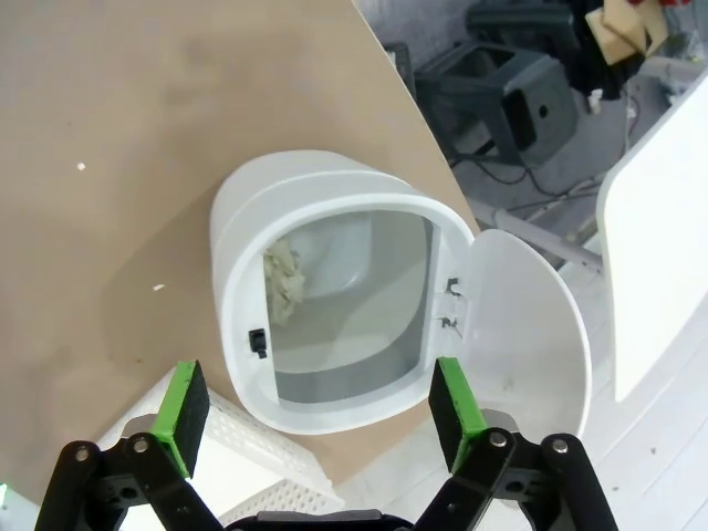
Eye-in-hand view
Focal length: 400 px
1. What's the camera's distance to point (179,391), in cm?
11.5 cm, roughly.
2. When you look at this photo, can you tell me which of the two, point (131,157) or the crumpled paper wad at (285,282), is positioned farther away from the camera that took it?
The crumpled paper wad at (285,282), I'd say.
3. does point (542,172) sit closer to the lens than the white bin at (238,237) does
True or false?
False.
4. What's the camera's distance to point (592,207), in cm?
The depth is 173.8 cm.
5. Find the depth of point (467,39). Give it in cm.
117.8 cm.
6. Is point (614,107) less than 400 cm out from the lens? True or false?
True.
